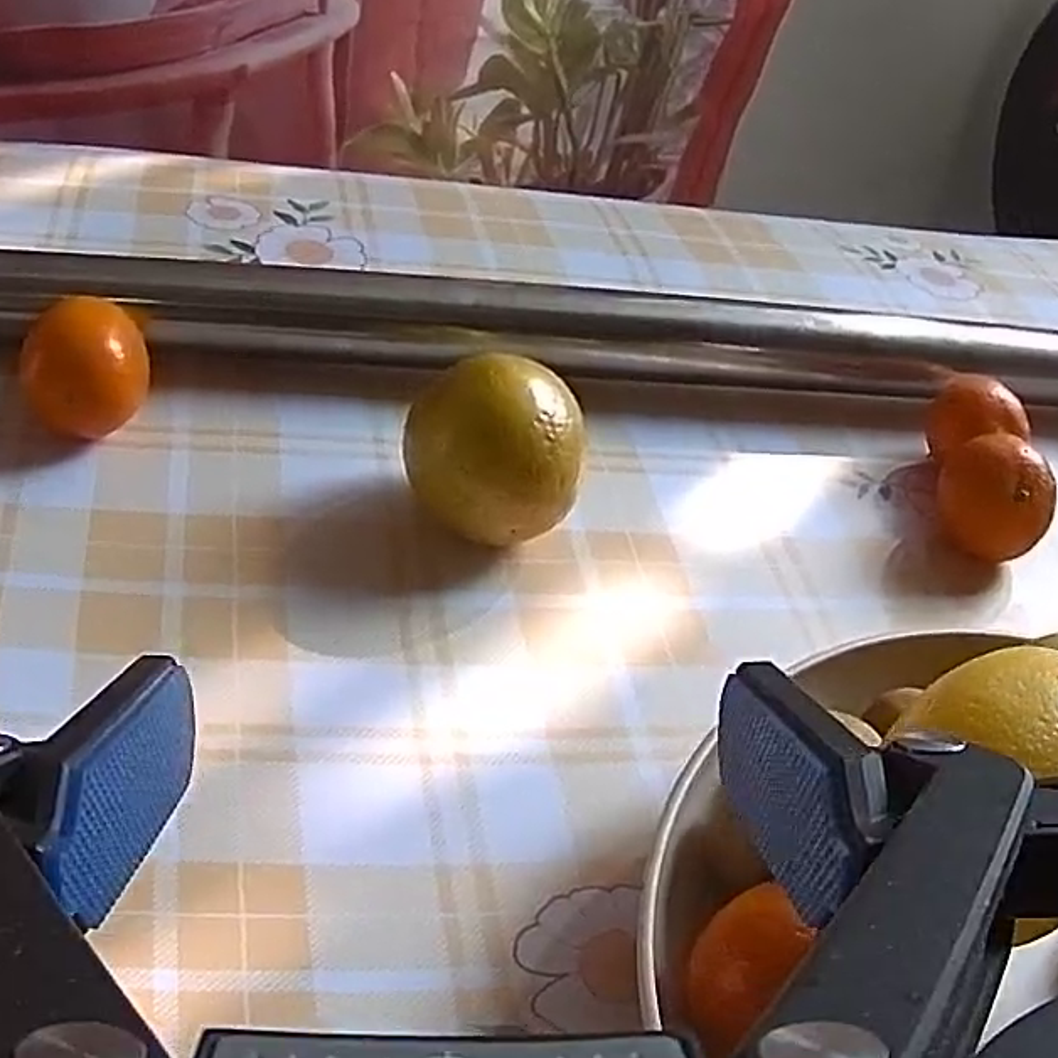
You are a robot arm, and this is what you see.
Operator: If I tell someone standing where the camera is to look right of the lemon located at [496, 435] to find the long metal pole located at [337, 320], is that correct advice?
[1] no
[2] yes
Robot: [1] no
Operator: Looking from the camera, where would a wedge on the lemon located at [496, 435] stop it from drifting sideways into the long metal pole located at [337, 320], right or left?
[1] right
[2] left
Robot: [2] left
